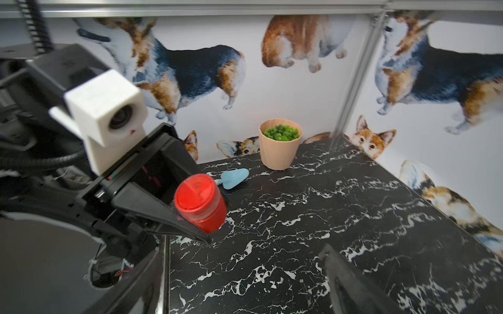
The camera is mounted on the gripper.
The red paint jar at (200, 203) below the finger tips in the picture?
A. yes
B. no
B.
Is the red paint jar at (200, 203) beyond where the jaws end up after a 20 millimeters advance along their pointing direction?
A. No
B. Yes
B.
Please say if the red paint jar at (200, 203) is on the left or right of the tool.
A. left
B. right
A.
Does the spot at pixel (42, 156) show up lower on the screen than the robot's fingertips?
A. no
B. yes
A.
